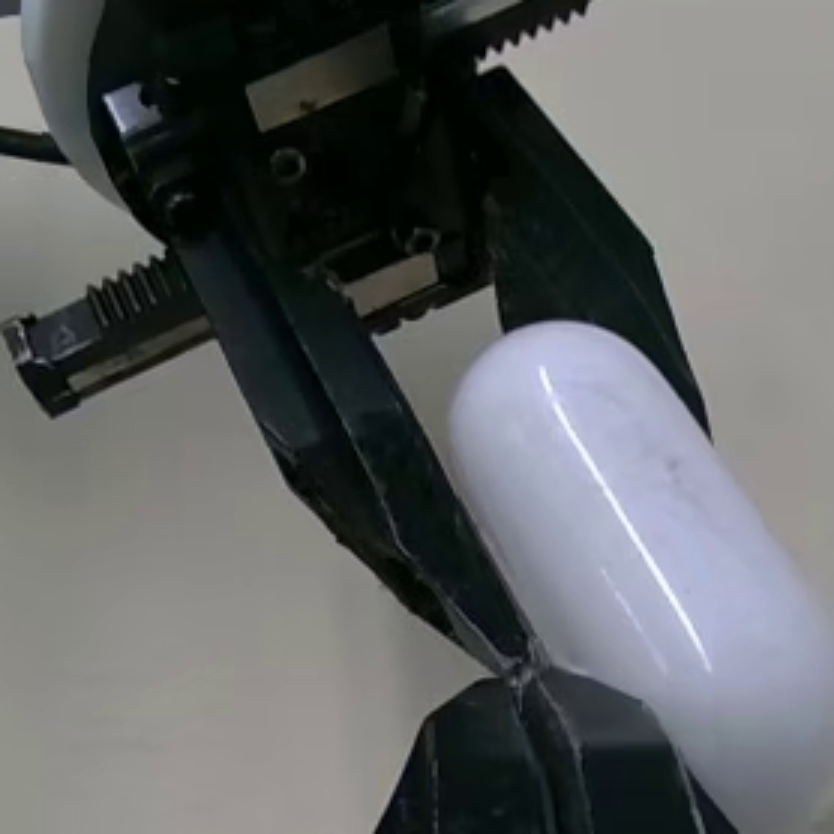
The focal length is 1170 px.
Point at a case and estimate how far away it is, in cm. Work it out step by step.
Pixel: (655, 550)
Endpoints: (550, 651), (754, 509)
Span in pixels = sqrt((754 - 550)**2 + (651 - 509)**2) = 249 px
Real span ~ 2.3 cm
Distance = focal length * real span / span in pixels = 1170 * 2.3 / 249 = 10.8 cm
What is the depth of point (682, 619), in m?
0.096
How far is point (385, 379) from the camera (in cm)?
12.7
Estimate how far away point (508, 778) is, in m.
0.075
